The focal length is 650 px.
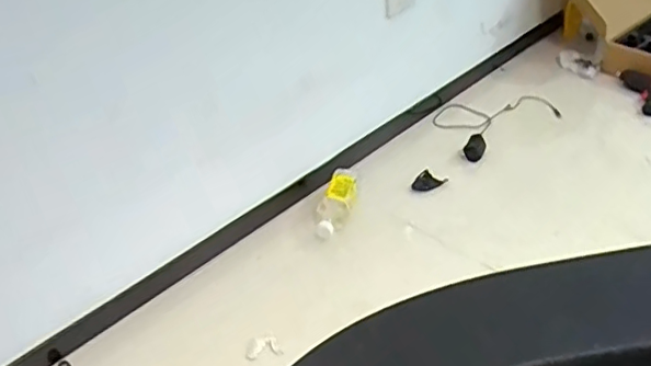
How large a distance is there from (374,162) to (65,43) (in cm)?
87.3

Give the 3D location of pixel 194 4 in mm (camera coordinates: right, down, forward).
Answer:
(-169, -230, 835)

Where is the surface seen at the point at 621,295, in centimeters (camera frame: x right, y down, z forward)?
(9.9, 3.7, 21.6)

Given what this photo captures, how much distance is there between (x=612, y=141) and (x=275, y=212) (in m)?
0.78

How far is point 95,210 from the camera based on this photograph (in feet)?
3.15

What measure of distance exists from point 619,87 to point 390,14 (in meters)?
0.64

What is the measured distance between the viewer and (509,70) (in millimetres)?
1747

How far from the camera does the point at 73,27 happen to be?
595 millimetres

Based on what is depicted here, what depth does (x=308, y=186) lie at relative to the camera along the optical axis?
4.350 ft

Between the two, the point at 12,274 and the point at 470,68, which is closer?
the point at 12,274

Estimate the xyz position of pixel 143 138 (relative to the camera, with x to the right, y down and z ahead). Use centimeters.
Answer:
(-26.1, -6.3, 92.4)

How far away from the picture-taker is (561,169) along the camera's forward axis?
4.553ft

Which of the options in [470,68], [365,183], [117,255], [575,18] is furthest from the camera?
[575,18]

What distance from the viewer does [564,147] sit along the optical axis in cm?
146.3

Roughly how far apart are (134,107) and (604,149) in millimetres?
1061

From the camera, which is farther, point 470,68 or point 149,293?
point 470,68

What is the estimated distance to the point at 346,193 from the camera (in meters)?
1.28

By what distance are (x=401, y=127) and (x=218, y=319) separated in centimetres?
62.0

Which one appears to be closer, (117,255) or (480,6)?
(117,255)

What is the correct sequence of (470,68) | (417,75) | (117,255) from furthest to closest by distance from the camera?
(470,68)
(417,75)
(117,255)

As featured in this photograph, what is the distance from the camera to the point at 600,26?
165.9 cm

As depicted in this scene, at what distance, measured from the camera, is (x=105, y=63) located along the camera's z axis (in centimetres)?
72.8

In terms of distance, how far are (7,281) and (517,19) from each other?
135.6 cm
